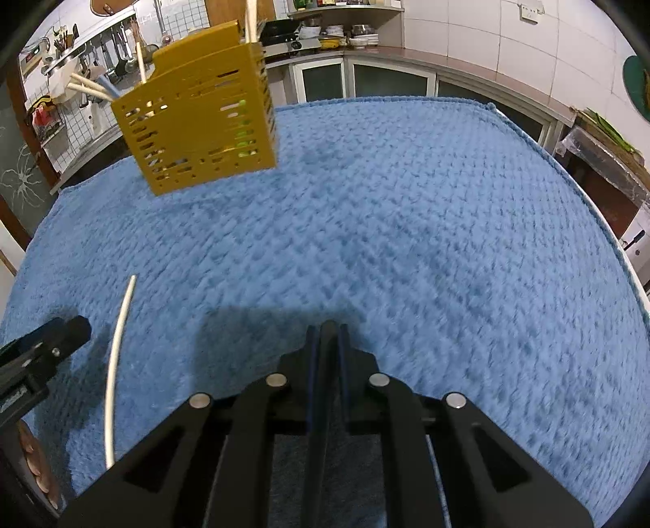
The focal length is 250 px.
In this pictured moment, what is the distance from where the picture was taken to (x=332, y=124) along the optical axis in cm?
28.3

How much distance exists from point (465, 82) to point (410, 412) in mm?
1012

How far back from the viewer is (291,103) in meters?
1.053

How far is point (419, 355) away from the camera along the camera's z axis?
118 mm

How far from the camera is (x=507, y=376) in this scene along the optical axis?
0.102 metres

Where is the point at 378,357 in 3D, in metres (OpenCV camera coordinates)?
(0.027, 0.046, 0.120)

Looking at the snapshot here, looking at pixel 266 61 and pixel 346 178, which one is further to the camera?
pixel 266 61

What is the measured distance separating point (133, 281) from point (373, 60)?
1246 mm

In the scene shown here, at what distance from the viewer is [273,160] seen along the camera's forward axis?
0.742ft

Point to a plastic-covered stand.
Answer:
(601, 150)

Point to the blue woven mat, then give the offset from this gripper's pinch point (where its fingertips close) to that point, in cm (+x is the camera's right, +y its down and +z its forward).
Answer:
(427, 223), offset (7.3, -6.8, 4.2)

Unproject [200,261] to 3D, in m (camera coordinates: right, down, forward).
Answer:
(-0.092, -0.004, 0.168)

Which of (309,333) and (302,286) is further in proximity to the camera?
(302,286)

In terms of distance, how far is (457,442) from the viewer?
48 millimetres

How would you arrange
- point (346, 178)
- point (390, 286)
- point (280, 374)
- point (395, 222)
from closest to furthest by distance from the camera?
point (280, 374) < point (390, 286) < point (395, 222) < point (346, 178)

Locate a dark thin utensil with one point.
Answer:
(325,385)

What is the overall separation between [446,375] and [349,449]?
61mm

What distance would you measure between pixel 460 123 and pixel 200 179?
355mm

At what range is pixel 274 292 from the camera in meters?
0.148

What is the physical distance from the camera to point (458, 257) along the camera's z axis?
0.151 m
